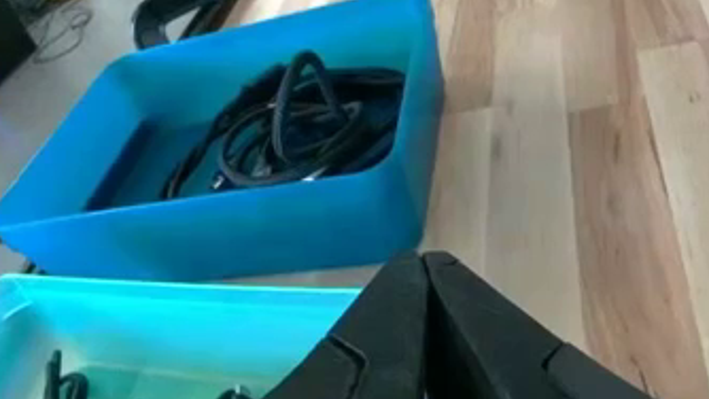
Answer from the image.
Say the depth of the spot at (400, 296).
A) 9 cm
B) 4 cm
A) 9 cm
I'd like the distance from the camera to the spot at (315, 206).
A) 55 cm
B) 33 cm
B) 33 cm
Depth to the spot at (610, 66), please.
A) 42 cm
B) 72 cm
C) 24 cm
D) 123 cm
A) 42 cm
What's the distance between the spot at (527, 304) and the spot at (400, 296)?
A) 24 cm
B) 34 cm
A) 24 cm
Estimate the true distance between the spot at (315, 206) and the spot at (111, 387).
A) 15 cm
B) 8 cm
A) 15 cm
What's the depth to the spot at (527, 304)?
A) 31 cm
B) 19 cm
A) 31 cm
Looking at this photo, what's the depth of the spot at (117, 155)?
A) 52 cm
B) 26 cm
A) 52 cm
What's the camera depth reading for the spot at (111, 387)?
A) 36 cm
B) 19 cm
A) 36 cm
